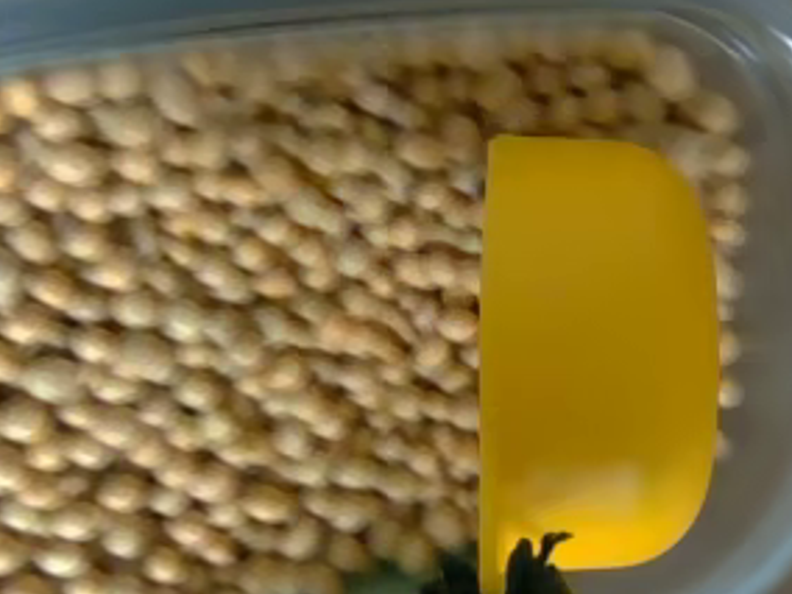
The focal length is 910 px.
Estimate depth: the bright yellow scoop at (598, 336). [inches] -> about 4.4 inches
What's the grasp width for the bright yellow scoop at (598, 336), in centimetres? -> about 3.1 centimetres
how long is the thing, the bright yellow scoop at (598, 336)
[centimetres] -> about 5.7 centimetres
